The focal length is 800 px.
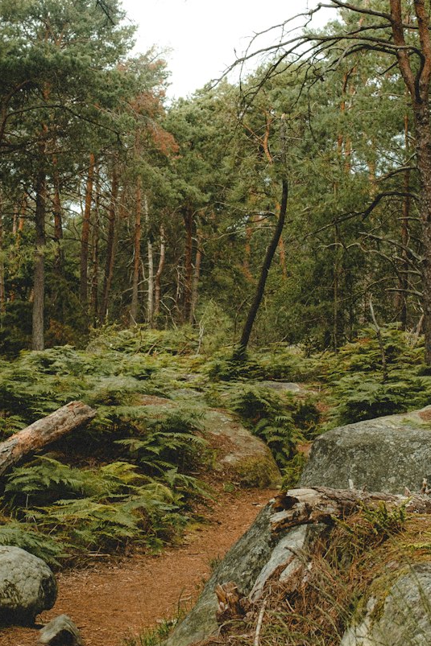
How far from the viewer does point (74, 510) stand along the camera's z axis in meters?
8.10

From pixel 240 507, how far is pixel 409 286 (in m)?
7.83

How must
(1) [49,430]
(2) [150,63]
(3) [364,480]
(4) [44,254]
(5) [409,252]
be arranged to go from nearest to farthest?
(3) [364,480], (1) [49,430], (5) [409,252], (4) [44,254], (2) [150,63]

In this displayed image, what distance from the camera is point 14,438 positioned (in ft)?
28.8

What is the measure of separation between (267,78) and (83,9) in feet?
50.3

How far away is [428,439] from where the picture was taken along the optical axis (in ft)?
19.7

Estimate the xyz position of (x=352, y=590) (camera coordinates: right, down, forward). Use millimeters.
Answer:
(554, 1084, 3358)

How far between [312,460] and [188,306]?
3097 cm

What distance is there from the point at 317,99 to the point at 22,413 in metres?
13.9

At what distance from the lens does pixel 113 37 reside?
25.1 metres

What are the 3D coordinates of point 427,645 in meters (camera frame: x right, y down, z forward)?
(0.67, 1.02, 2.63)

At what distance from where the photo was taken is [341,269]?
2017 centimetres

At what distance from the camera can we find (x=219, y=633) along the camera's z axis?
3854mm

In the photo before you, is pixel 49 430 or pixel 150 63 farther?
pixel 150 63

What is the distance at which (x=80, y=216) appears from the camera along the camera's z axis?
1656 inches

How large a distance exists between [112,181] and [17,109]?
8670 mm

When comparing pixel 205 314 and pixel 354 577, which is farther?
pixel 205 314

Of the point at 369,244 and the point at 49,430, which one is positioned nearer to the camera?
the point at 49,430

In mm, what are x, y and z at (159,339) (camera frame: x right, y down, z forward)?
(-1307, 378, 18631)

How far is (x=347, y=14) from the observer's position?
925 inches

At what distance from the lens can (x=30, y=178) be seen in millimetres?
24938

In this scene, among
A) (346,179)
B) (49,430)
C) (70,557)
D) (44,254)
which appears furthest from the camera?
(44,254)

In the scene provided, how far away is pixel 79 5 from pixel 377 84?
10804mm
